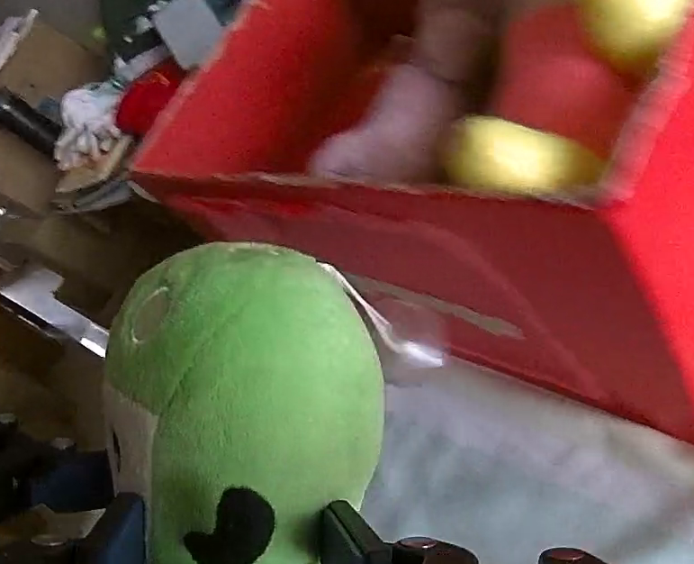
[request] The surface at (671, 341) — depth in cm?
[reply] 16.1 centimeters.
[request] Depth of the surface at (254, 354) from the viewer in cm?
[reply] 11.6 centimeters.
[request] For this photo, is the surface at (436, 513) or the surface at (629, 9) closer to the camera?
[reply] The surface at (629, 9).
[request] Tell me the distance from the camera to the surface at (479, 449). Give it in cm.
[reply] 26.9 centimeters.
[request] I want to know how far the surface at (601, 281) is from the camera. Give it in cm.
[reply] 15.8 centimeters.
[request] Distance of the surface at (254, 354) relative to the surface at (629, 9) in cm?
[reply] 12.6 centimeters.
